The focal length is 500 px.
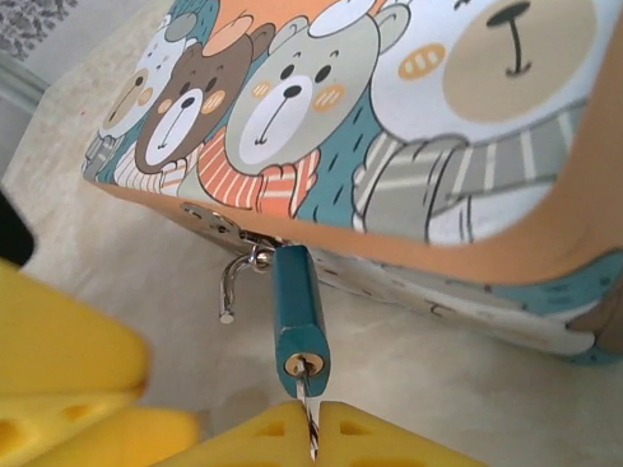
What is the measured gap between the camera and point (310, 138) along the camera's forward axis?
3.86 inches

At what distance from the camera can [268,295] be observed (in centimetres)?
19.8

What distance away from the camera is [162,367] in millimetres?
222

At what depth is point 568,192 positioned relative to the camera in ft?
0.204

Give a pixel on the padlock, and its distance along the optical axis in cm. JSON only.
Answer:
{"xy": [296, 307], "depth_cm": 9.8}

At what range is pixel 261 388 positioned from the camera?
0.177 meters

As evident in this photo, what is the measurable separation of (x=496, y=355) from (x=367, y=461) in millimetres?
71

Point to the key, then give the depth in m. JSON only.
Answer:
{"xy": [312, 426], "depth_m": 0.081}

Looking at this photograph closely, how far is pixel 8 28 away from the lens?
655 mm

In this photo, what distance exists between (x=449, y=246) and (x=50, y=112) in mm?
654

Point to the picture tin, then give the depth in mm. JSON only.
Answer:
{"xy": [435, 69], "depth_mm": 84}

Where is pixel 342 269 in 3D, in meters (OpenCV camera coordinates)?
(0.008, 0.009, 0.131)

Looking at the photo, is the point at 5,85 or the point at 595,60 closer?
the point at 595,60

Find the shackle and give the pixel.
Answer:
(232, 280)

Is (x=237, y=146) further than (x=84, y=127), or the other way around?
(x=84, y=127)

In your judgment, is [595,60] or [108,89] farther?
[108,89]

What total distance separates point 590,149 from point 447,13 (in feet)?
0.127

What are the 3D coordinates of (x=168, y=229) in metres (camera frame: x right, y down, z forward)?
(-0.079, -0.002, 0.276)

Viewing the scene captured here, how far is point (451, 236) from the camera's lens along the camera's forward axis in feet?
0.219

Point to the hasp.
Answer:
(214, 223)

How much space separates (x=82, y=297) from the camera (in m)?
0.310

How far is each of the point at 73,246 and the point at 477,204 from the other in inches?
13.81
